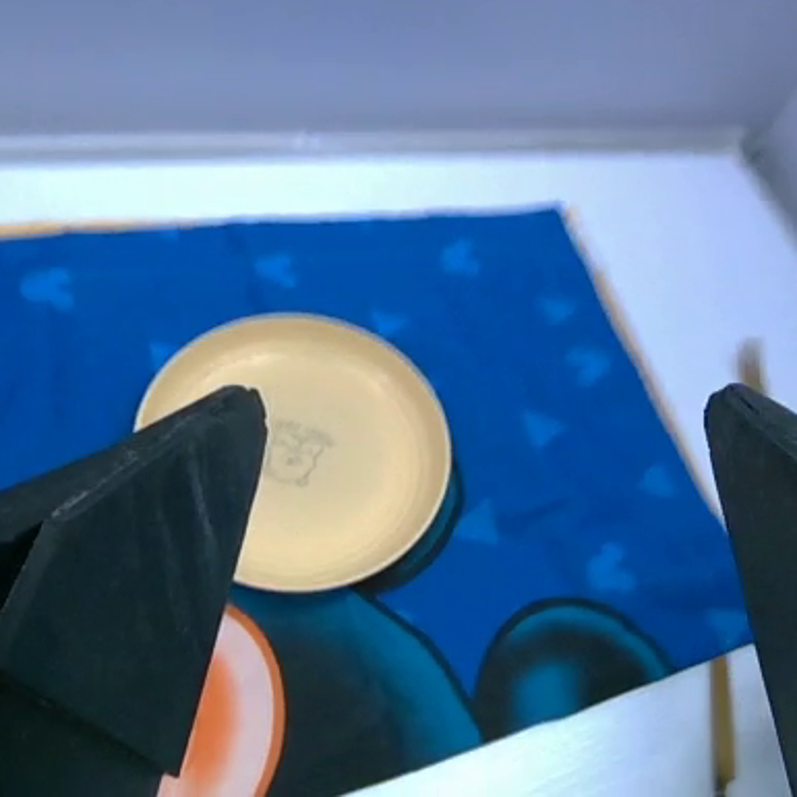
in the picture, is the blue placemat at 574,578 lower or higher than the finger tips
Lower
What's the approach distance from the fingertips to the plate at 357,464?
18.2 cm
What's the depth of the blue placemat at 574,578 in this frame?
55.0 cm
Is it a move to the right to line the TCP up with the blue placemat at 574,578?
Yes
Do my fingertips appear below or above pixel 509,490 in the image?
Above
